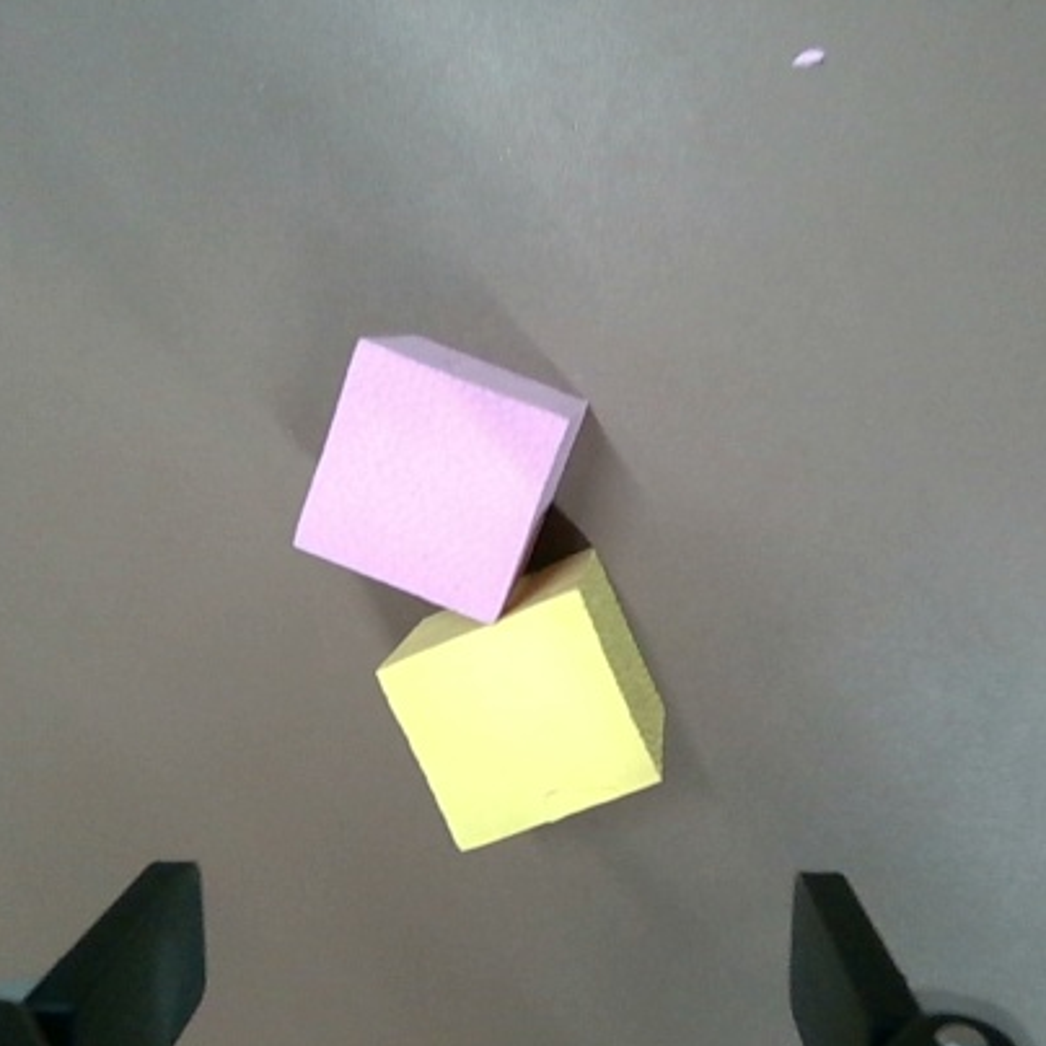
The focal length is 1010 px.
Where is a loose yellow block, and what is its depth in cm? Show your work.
Location: (521, 734)
Edges: (492, 626), (577, 815)
Span in the image = √((577 - 492)² + (815 - 626)²) = 207 px
Actual span ≈ 6.0 cm
Distance from the camera = focal length × actual span / span in the image = 1010 × 6.0 / 207 = 29.3 cm
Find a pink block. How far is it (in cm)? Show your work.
Location: (438, 475)
Edges: (327, 432), (543, 514)
Span in the image = √((543 - 327)² + (514 - 432)²) = 231 px
Actual span ≈ 6.1 cm
Distance from the camera = focal length × actual span / span in the image = 1010 × 6.1 / 231 = 26.7 cm
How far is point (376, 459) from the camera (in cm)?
26.7
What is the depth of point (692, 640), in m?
0.332
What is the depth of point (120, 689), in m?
0.359
